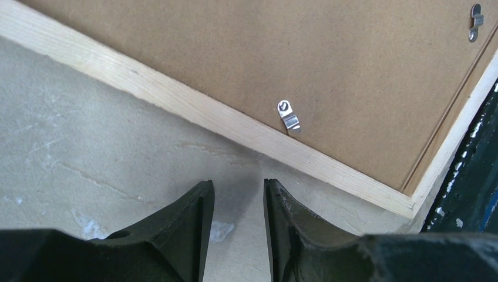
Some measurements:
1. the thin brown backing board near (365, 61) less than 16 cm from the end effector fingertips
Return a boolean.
True
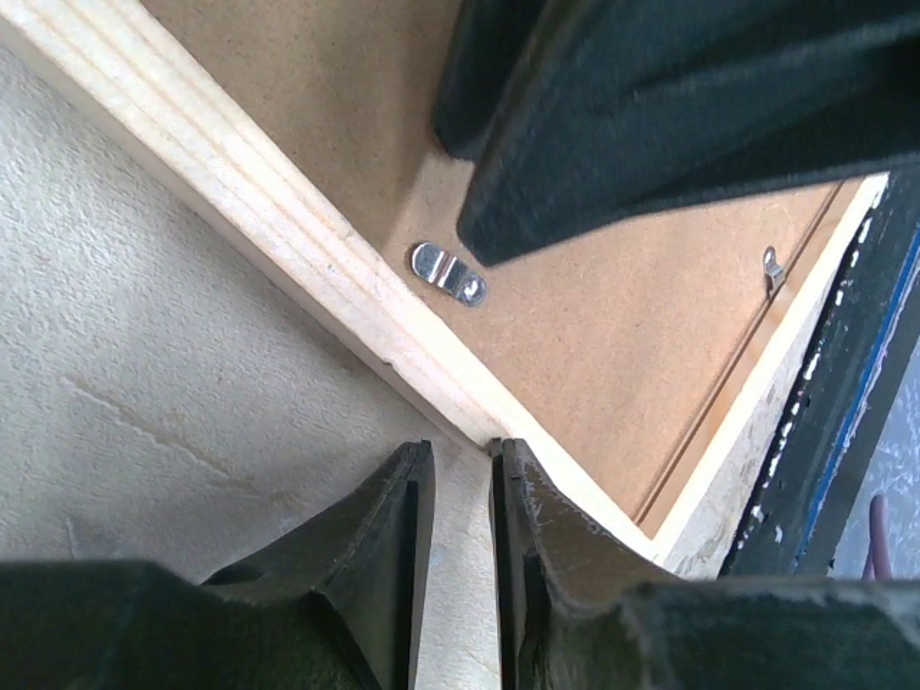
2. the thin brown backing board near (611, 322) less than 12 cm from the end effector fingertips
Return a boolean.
True
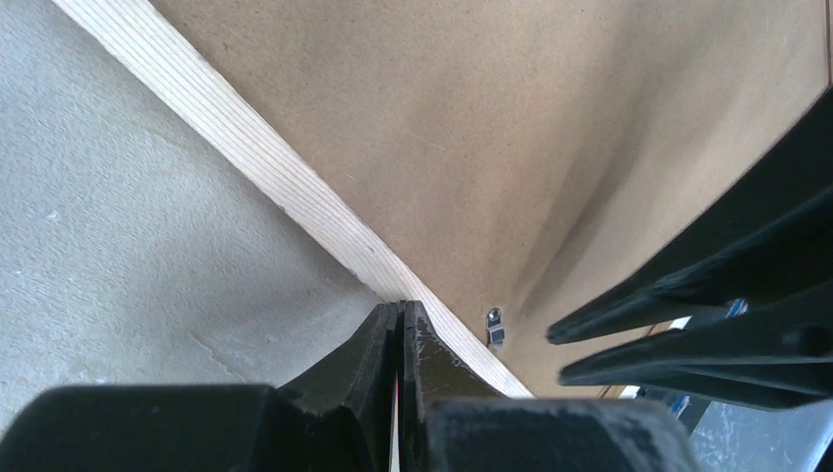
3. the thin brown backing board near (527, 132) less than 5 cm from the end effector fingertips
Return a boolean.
False
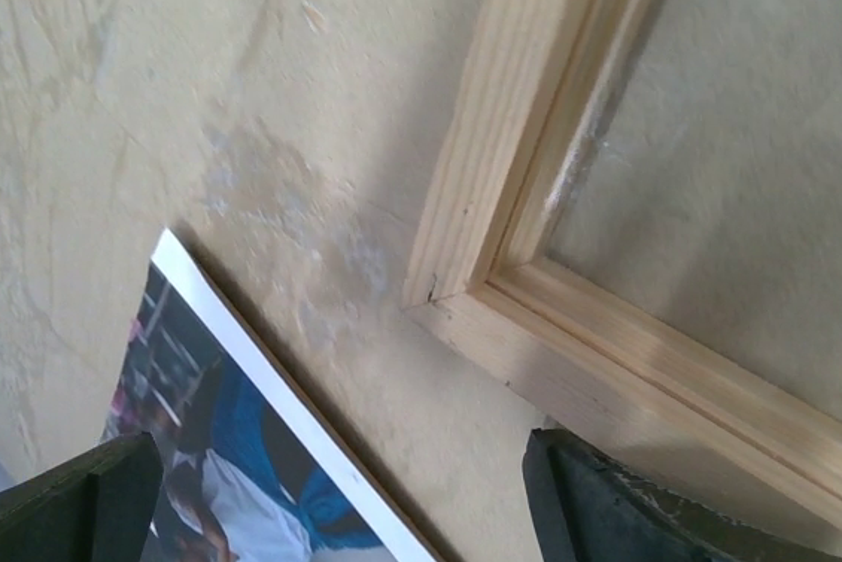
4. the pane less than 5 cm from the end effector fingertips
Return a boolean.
False
